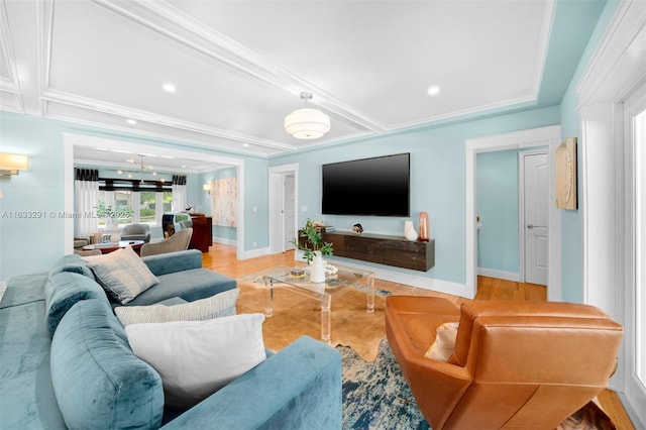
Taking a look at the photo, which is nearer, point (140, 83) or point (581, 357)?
point (581, 357)

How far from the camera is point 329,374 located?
1.03 meters

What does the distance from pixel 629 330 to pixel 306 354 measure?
203 cm

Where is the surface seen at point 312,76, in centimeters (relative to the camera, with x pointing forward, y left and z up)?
(236, 10, 129)

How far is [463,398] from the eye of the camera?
3.44ft

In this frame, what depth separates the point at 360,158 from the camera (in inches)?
172

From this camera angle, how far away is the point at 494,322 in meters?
0.89

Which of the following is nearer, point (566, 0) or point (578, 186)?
point (566, 0)

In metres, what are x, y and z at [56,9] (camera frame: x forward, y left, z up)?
(1.58, 1.66, 1.27)

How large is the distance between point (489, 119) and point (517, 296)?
234 centimetres

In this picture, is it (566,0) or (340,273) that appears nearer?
(566,0)

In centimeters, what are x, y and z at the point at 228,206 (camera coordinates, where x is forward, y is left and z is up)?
(725, 269, 24)

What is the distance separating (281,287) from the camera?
368 cm

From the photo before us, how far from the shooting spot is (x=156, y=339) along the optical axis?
35.2 inches

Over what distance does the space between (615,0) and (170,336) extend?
2.55 m

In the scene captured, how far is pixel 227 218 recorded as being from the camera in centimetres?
733

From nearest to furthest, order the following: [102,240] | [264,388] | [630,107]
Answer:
1. [264,388]
2. [630,107]
3. [102,240]

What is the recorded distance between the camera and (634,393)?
1506mm

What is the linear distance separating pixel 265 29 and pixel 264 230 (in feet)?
15.8

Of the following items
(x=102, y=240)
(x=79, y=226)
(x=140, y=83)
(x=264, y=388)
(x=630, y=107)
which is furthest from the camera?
(x=79, y=226)

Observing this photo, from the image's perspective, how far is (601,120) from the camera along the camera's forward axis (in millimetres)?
1711

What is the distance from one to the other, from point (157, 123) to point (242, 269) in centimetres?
276

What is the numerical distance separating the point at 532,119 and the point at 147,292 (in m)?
4.42
